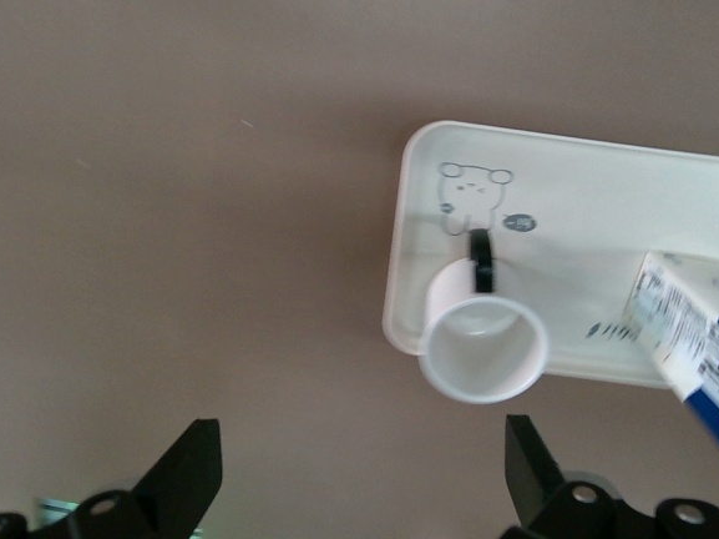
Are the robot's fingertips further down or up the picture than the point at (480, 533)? Up
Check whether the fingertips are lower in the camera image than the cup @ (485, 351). Yes
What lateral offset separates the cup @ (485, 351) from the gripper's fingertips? Right 3.5 inches
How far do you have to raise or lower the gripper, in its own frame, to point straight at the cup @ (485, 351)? Down 2.3 inches
